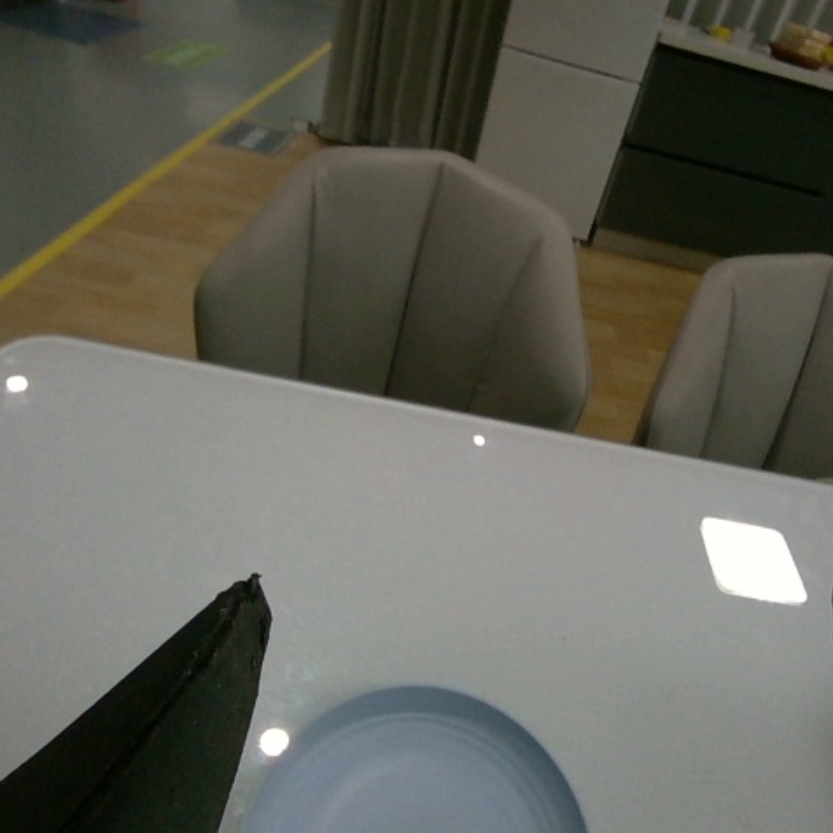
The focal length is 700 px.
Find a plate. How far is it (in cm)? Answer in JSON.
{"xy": [403, 758], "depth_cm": 43.4}
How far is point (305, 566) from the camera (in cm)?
54.7
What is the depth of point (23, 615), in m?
0.462
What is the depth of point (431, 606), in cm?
54.0
